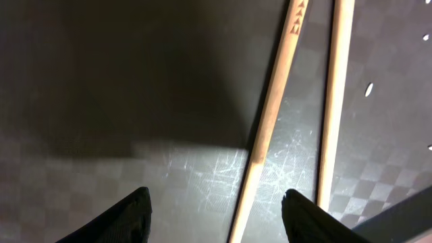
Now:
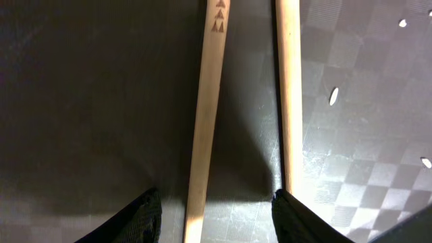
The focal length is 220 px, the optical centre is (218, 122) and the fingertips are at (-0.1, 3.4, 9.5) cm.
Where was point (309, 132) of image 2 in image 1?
[346, 117]
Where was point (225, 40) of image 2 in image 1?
[297, 40]
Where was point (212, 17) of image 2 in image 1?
[291, 23]
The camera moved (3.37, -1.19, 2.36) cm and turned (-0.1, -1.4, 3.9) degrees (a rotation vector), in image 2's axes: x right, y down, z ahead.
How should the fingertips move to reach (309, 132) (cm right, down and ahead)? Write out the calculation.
Match in image 1: (346, 117)
Lens distortion: small
Corrected for the turn = (346, 117) rotated by (0.1, 1.4, -3.9) degrees = (353, 108)
Parallax in x = 353 − 309 = 44 px
Pixels from centre = 353 − 218 = 135 px
Depth = (focal length × move right − pixels from centre × move ahead) / parallax = (220 × 3.37 − 135 × 2.36) / 44 = (741.4 − 318.6) / 44 = 422.8 / 44 = 9.6 cm
Right of the camera = (x − centre x) × depth / focal length = (309 − 218) × 9.6 / 220 = 4.0 cm
Down from the camera = (y − centre y) × depth / focal length = (132 − 122) × 9.6 / 220 = 0.4 cm
From the fingertips = (right, down, depth) − fingertips = (4.0, 0.4, 9.6) − (-0.1, 3.4, 9.5) = (4.1, -3.0, 0.1) cm
Is that point where the fingertips would close? no
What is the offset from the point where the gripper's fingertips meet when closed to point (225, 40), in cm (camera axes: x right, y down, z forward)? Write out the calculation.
Match in image 1: (297, 40)
Lens distortion: small
Corrected for the turn = (297, 40) rotated by (0.1, 1.4, -3.9) degrees = (297, 33)
Parallax in x = 297 − 225 = 72 px
Pixels from centre = 297 − 218 = 79 px
Depth = (focal length × move right − pixels from centre × move ahead) / parallax = (220 × 3.37 − 79 × 2.36) / 72 = (741.4 − 186.44) / 72 = 554.96 / 72 = 7.7 cm
Right of the camera = (x − centre x) × depth / focal length = (225 − 218) × 7.7 / 220 = 0.2 cm
Down from the camera = (y − centre y) × depth / focal length = (40 − 122) × 7.7 / 220 = -2.9 cm
From the fingertips = (right, down, depth) − fingertips = (0.2, -2.9, 7.7) − (-0.1, 3.4, 9.5) = (0.3, -6.3, -1.8) cm
Is that point where the fingertips would close? no
